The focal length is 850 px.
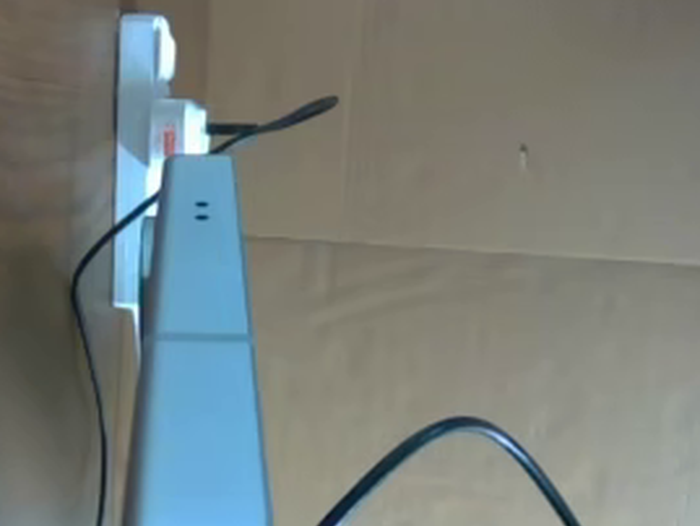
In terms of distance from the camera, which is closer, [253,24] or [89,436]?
[89,436]

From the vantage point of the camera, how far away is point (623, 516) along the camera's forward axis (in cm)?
108.9

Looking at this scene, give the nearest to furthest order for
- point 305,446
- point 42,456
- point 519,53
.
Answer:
point 42,456 < point 519,53 < point 305,446

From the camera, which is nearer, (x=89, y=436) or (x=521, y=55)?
(x=89, y=436)

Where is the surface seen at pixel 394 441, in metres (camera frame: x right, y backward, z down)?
(0.051, -1.080, 0.223)

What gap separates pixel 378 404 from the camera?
1.074 m

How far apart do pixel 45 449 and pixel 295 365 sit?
2.028ft

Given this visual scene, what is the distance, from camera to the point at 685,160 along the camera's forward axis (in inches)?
40.40

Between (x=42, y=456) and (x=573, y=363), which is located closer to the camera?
(x=42, y=456)

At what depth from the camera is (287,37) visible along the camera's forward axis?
1.014 metres

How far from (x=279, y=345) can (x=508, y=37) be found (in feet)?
1.455

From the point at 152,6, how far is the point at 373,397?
57.6 centimetres

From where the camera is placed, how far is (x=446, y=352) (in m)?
1.065

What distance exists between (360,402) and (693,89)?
509mm

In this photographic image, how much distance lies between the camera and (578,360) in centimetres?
106.4

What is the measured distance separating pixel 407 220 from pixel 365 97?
0.152 meters

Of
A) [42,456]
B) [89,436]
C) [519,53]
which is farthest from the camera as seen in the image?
[519,53]

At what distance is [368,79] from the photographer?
40.08 inches

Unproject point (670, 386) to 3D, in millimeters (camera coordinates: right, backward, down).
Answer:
(363, -1068, 146)

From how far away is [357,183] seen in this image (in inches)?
40.76

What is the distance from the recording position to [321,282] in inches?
41.47

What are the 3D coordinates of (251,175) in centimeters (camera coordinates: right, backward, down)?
(-12.3, -103.6, -10.6)

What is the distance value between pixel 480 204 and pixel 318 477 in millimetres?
393
